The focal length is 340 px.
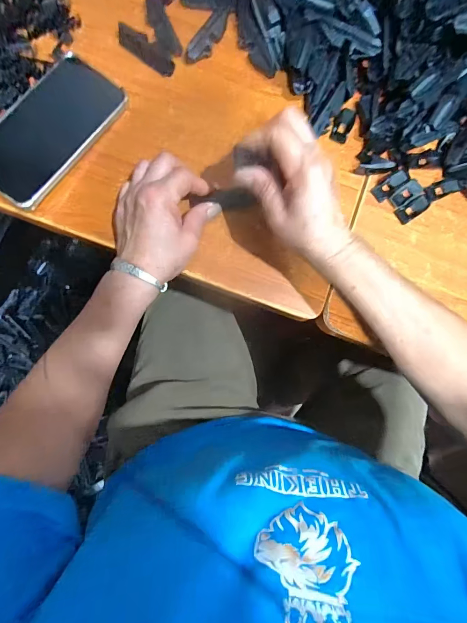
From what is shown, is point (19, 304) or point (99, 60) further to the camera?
point (19, 304)

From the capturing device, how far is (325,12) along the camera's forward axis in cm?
36.8

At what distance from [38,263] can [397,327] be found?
0.712 meters

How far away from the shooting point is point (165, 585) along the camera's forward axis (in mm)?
186

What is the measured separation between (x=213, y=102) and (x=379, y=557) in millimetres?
442

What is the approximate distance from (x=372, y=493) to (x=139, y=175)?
0.335 meters

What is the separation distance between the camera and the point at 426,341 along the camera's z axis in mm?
281

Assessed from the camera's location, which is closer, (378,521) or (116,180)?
(378,521)

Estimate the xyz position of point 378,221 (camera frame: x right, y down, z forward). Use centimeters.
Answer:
(16.3, -10.1, 38.6)

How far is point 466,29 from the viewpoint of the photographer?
0.351 m

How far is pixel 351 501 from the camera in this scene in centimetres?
23.2

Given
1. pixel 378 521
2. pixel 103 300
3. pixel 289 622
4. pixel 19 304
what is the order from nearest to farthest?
1. pixel 289 622
2. pixel 378 521
3. pixel 103 300
4. pixel 19 304

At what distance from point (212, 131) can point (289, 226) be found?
0.180 meters

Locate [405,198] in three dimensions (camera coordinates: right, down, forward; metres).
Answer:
(0.195, -0.128, 0.388)

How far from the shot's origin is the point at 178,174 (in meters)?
0.321

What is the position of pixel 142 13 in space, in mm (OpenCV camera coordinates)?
(-105, -346, 398)

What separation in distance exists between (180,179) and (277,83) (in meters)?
0.188

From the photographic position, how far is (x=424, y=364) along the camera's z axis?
283mm

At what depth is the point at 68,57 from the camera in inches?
14.51

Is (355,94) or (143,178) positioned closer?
(143,178)

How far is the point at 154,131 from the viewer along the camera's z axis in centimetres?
38.2

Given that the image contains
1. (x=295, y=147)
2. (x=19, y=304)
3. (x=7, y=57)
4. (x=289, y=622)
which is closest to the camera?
(x=289, y=622)

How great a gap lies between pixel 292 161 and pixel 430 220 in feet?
0.710
